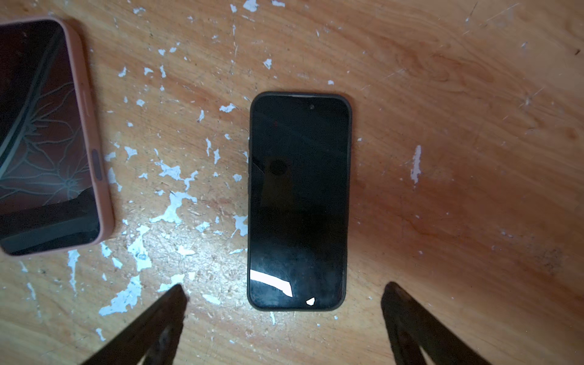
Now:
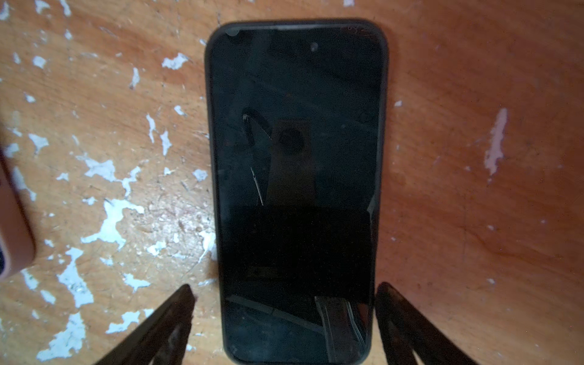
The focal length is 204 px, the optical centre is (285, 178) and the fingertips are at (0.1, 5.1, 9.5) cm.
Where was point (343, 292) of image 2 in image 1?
[327, 264]
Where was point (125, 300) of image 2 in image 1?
[174, 265]
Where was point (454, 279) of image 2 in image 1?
[398, 250]
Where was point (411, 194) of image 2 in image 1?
[369, 194]
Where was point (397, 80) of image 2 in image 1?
[358, 126]
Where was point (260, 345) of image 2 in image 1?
[272, 294]
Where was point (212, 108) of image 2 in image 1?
[252, 140]
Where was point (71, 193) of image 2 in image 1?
[147, 187]
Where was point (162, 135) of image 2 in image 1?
[214, 151]
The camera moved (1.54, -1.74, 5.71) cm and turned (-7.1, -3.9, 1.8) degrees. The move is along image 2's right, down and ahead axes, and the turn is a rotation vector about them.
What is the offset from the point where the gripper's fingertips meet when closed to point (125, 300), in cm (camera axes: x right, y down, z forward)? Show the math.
Same point in image 1: (174, 265)
Lens distortion: small
Without the rotation = (174, 265) rotated by (7.1, 3.9, -1.8) degrees = (198, 237)
Shift in x = 198 - 125 = 73 px
Pixels from centre = 198 - 285 = -87 px
Depth = (focal length * move right - pixels from centre * move ahead) / shift = (204 * 1.54 - (-87) * 5.71) / 73 = (314.16 - (-496.77)) / 73 = 810.93 / 73 = 11.1 cm
Right of the camera ≈ -8.7 cm
Down from the camera ≈ 6.2 cm
From the fingertips = (right, down, depth) - fingertips = (-8.7, 6.2, 11.1) - (0.1, 5.1, 9.5) = (-8.8, 1.1, 1.6) cm
Between the fingers? no
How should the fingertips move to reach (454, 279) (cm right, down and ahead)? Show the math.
Same point in image 1: (398, 250)
Lens distortion: small
Without the rotation = (398, 250) rotated by (7.1, 3.9, -1.8) degrees = (414, 221)
Shift in y = 221 - 279 = -58 px
Pixels from centre = 221 - 178 = 43 px
Depth = (focal length * move down - pixels from centre * move ahead) / shift = (204 * (-1.74) - 43 * 5.71) / (-58) = (-354.96 - 245.53) / (-58) = -600.49 / (-58) = 10.4 cm
Right of the camera ≈ 8.6 cm
Down from the camera ≈ 4.8 cm
From the fingertips = (right, down, depth) - fingertips = (8.6, 4.8, 10.4) - (0.1, 5.1, 9.5) = (8.5, -0.3, 0.9) cm
Between the fingers? no
